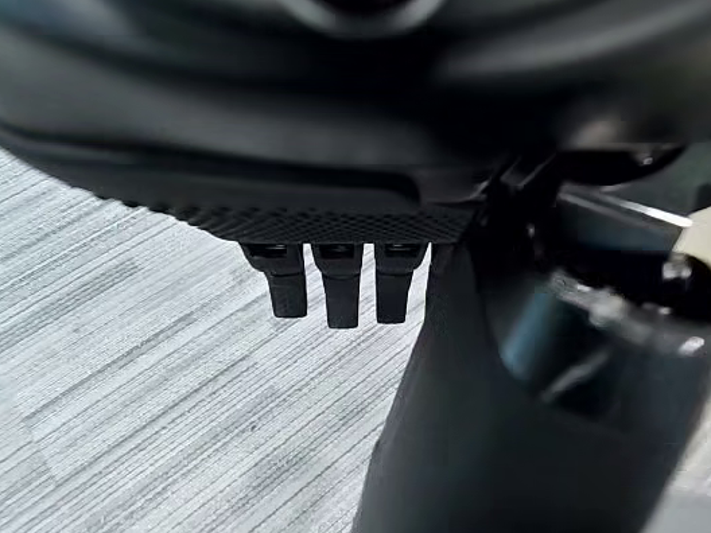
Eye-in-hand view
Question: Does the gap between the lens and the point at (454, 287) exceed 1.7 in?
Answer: Yes

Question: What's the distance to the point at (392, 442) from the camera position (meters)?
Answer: 0.084 m

